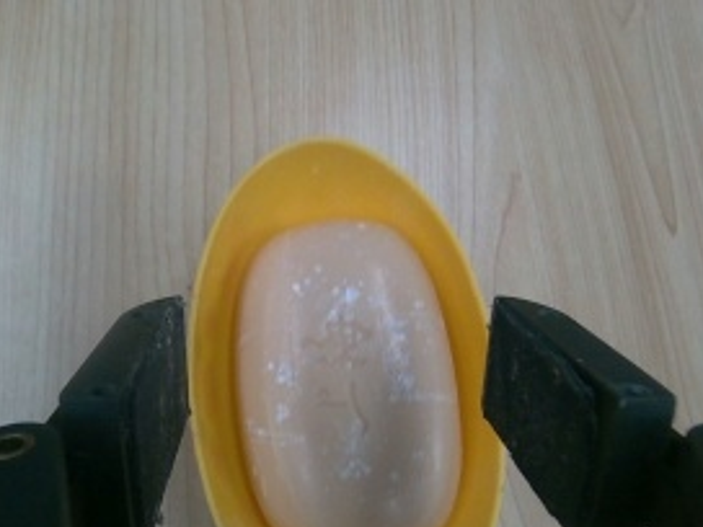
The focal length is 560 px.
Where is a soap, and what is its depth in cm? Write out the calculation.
Pixel: (350, 419)
Edge pixels: (240, 403), (453, 382)
Apparent span = sqrt((453 - 240)**2 + (403 - 382)**2) = 214 px
Real span ~ 5.4 cm
Depth = focal length * real span / apparent span = 560 * 5.4 / 214 = 14.1 cm
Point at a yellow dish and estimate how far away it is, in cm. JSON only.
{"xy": [324, 182], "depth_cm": 15.4}
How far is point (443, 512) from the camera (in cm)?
13.9
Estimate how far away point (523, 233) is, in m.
0.200
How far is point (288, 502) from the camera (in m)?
0.137
